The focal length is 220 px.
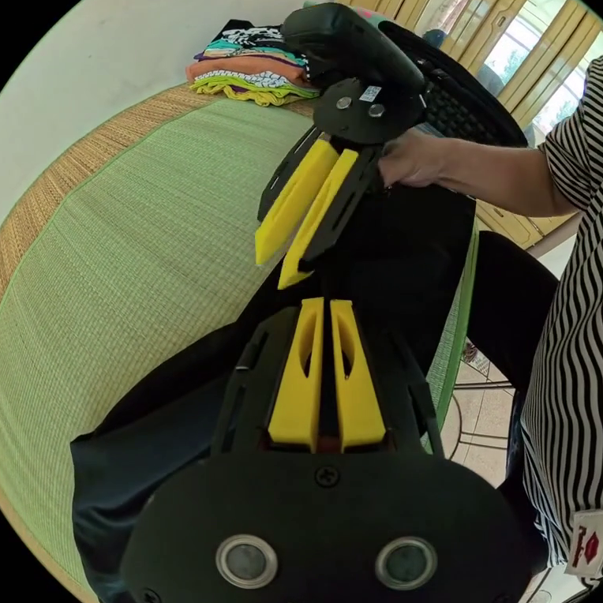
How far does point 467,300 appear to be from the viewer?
289mm

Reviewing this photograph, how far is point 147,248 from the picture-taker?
9.94 inches

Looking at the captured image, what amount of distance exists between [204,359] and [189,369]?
0.019 meters

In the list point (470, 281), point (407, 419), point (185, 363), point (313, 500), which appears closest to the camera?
point (313, 500)

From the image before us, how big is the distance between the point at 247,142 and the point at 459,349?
1.671 ft

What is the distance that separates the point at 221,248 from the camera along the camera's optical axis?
270 millimetres

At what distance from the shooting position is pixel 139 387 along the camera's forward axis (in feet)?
0.603

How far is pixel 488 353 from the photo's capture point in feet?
1.096

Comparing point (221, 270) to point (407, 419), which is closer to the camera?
point (407, 419)

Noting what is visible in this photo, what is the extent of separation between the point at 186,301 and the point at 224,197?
6.49 inches

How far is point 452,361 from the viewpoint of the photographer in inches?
9.62

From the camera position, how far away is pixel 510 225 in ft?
3.328

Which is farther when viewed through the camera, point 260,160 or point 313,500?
point 260,160

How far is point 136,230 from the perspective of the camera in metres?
0.258

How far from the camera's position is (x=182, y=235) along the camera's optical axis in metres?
0.268

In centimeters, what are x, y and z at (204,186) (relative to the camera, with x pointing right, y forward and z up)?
(-15.5, 30.4, 17.7)

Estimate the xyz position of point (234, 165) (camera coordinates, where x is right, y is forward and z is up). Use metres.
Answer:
(-0.120, 0.332, 0.230)

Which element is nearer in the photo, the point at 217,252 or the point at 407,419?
the point at 407,419

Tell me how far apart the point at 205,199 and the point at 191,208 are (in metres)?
0.026

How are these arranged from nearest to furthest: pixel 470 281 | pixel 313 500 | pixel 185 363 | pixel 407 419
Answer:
pixel 313 500 → pixel 407 419 → pixel 185 363 → pixel 470 281

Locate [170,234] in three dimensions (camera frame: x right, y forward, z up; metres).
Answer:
(-0.179, 0.266, 0.091)

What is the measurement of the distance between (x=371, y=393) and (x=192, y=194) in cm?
35.2

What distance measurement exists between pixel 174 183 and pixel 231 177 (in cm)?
9.5
